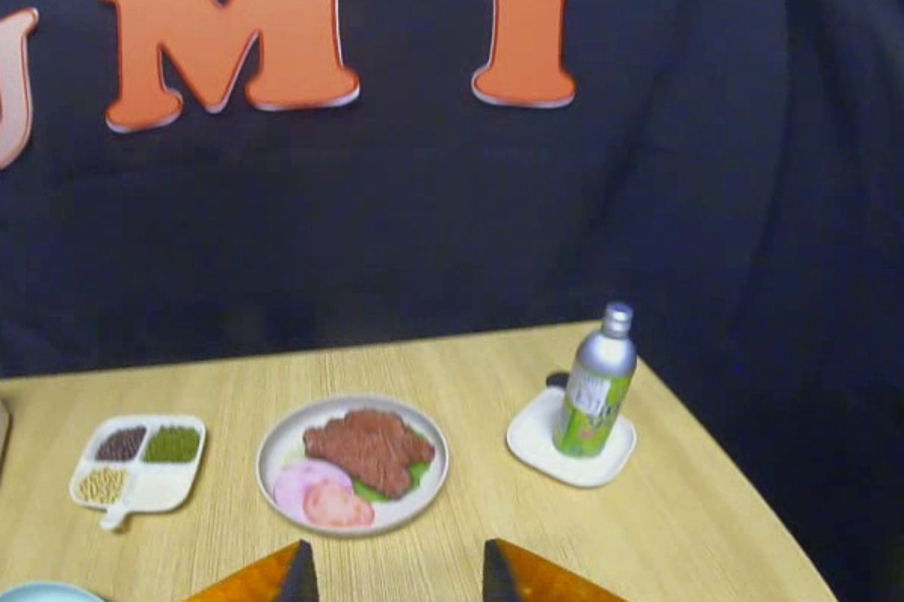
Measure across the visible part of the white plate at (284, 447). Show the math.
True size ~ 21.2 cm
Edges: (255, 466), (447, 466)
Apparent size = 447 - 255 = 192 px
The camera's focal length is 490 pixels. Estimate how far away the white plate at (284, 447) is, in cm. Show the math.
Depth = focal length * true size / apparent size = 490 * 21.2 / 192 = 54.1 cm
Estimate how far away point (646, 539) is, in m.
0.423
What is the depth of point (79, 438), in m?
0.586
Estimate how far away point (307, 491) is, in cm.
48.8
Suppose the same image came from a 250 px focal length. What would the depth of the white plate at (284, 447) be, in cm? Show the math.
Depth = focal length * true size / apparent size = 250 * 21.2 / 192 = 27.6 cm
